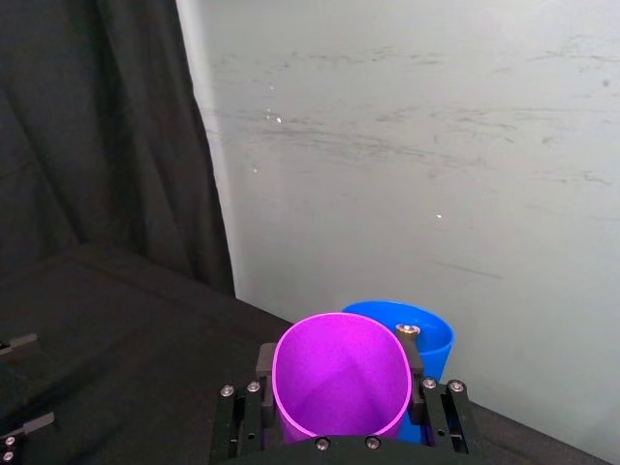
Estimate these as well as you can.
Input: Give me the range from the camera to the spot at (x=257, y=211). Give it in inches. Return JSON.
Output: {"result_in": 34.6}
Input: From where the camera stands, is the spot at (x=406, y=137) or the spot at (x=243, y=47) closer? Return JSON.
Output: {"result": "spot at (x=406, y=137)"}
Input: Compute the depth of the spot at (x=313, y=110) in camera coordinates. Give it in inches. Return JSON.
Output: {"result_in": 26.5}
Input: Which is at less depth: the spot at (x=391, y=264) or the spot at (x=376, y=121)? Return JSON.
Output: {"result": "spot at (x=376, y=121)"}
Input: Estimate how far from the lens the spot at (x=354, y=34) is. Give it in inches. Return JSON.
Output: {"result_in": 22.4}
